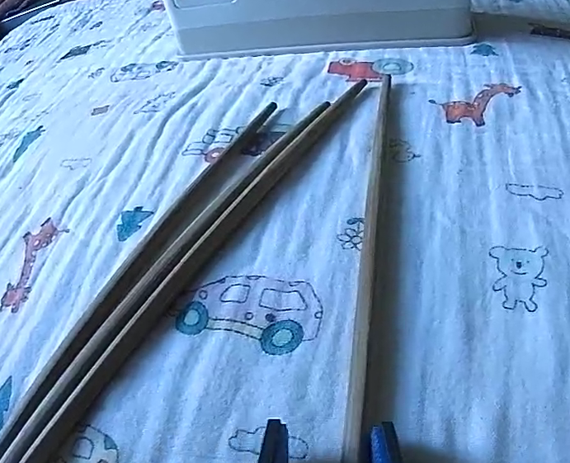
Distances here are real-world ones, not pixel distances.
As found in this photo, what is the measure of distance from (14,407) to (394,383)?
13.1 cm

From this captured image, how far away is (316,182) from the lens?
7.92 inches

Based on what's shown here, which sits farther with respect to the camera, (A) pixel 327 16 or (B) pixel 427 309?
(A) pixel 327 16

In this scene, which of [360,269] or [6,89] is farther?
[6,89]

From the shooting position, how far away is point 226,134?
0.24 metres

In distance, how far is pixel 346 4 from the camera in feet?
0.89

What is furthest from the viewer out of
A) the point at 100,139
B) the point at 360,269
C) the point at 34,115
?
the point at 34,115

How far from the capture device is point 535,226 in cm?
16.4

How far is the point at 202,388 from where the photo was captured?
146mm

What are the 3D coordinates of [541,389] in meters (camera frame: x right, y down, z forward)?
(0.071, 0.042, 0.123)

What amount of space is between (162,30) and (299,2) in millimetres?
154

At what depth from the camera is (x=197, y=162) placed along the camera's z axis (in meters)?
0.23

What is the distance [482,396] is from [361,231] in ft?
0.24

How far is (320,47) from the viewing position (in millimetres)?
293

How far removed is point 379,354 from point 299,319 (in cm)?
2.8

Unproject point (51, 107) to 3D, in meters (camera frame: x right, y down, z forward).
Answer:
(-0.166, -0.093, 0.330)

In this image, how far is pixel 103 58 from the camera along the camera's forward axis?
375 millimetres

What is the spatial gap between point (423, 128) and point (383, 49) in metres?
0.09

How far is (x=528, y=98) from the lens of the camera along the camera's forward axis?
0.723 feet

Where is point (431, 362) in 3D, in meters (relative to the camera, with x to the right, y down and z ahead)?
(0.041, 0.037, 0.137)

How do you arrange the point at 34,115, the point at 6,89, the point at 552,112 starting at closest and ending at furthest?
the point at 552,112 < the point at 34,115 < the point at 6,89

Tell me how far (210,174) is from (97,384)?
3.93 inches

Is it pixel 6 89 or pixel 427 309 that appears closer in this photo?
pixel 427 309
